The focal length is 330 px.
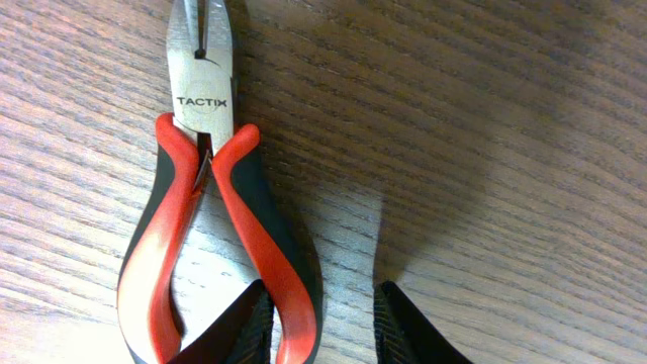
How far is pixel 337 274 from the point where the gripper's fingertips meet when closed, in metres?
0.008

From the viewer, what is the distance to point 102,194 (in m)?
0.088

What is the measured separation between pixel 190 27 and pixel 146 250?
0.053m

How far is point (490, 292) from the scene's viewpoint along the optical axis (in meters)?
0.101

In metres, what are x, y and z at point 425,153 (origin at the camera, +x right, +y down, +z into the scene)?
(0.025, -0.007, 0.083)

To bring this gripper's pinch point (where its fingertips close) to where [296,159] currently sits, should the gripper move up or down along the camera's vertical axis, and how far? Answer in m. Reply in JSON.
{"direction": "up", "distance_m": 0.040}

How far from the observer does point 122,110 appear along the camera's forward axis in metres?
0.079

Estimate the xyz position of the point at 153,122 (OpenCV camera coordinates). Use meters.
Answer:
(-0.043, -0.015, 0.080)

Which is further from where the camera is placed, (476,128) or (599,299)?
(599,299)

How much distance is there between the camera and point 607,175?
8.5 centimetres

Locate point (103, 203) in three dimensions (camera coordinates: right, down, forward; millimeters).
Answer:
(-61, 6, 89)

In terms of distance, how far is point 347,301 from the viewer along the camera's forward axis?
10.2cm

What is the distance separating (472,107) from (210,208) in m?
0.072

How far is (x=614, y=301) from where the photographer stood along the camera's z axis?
0.102m

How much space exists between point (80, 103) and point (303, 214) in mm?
61

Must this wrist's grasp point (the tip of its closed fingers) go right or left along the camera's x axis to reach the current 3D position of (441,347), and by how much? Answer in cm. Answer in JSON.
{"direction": "right", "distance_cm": 2.2}

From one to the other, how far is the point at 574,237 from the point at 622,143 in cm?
2.8

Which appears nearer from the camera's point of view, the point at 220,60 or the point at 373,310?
the point at 220,60

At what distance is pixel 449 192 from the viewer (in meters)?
0.087

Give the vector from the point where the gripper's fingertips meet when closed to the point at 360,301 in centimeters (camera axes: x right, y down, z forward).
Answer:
(1.2, 0.3, 0.7)

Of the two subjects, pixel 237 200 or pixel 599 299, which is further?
pixel 599 299

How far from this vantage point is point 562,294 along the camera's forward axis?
0.101m

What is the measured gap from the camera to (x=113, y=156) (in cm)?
8.4

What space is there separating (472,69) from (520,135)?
22 millimetres
